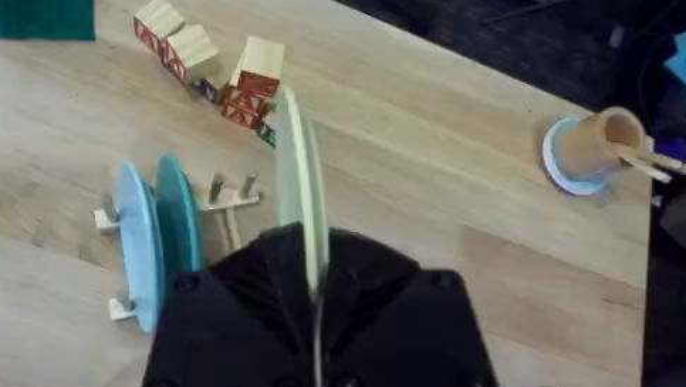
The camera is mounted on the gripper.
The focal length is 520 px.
- Range to the darker teal plate at <179, 224> in millimetres?
- approximately 313 mm
- depth check: the point at <43, 329> vs the dish rack at <223, 199>, which is farther
- the dish rack at <223, 199>
- How far is the point at <212, 135> from me, looking through this camera in millimetres?
- approximately 442 mm
- From the camera's point of view, how much farther is the point at <455, 164> than the point at <3, 100> in millimetres?
- approximately 119 mm
- camera to the lettered wooden blocks at <208, 67> distance pls
[millimetres]
- approximately 408 mm
- Depth check: is the point at <39, 115> in front of the point at <614, 51> from the camera's point of view? (Y/N)
- Y
- In the actual world, the darker teal plate at <179, 224> is how far from the dish rack at <223, 199> in millimetres?
- approximately 115 mm
